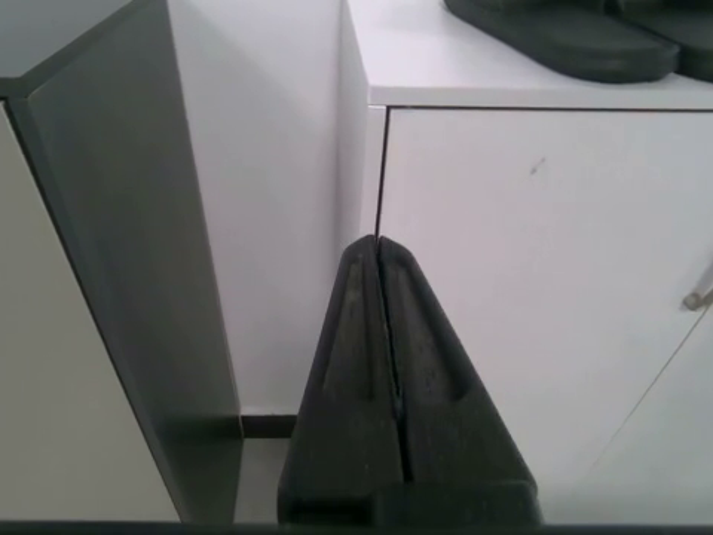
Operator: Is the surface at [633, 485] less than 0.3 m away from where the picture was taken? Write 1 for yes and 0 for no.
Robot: 0
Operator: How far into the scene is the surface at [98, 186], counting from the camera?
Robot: 31.0 cm
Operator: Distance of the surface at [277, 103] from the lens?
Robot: 50.2 cm
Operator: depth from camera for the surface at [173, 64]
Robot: 45.5 cm
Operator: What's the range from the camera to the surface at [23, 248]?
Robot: 28.1 cm
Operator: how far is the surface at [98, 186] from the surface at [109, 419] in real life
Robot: 20.3 cm
